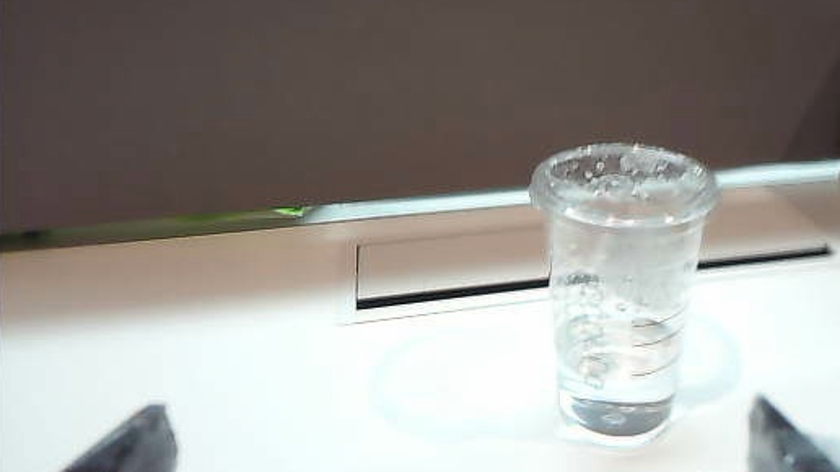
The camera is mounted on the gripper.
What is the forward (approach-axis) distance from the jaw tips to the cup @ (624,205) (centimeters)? 23.3 cm
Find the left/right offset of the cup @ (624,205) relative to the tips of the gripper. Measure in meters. 0.054 m to the right
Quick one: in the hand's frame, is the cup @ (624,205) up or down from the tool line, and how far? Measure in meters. 0.126 m down
